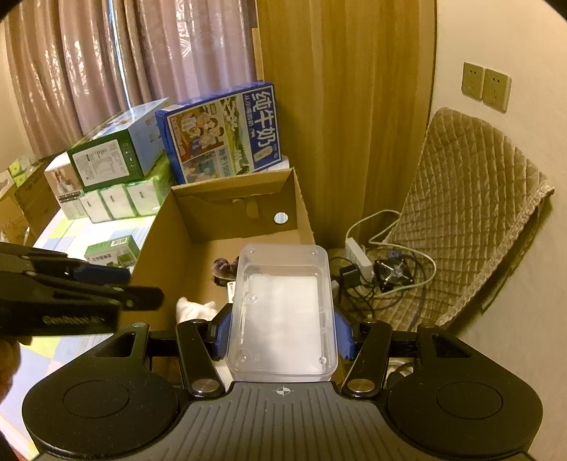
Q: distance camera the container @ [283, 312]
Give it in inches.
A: That's 5.0 inches.
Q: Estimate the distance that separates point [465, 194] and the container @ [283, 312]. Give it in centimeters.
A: Approximately 60.1 centimeters.
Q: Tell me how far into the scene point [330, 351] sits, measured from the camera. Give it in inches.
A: Looks like 4.4 inches.
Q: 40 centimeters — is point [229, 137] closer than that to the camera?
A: Nope.
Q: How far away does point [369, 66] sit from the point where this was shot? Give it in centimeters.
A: 58.5 centimeters.
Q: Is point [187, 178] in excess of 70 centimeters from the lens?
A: Nope.
